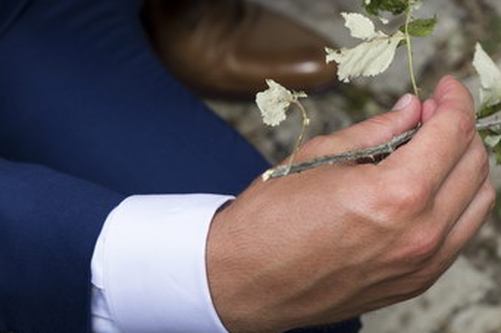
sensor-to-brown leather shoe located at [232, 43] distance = 1.321 m
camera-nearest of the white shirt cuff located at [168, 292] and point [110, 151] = the white shirt cuff located at [168, 292]
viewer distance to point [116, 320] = 0.944 m
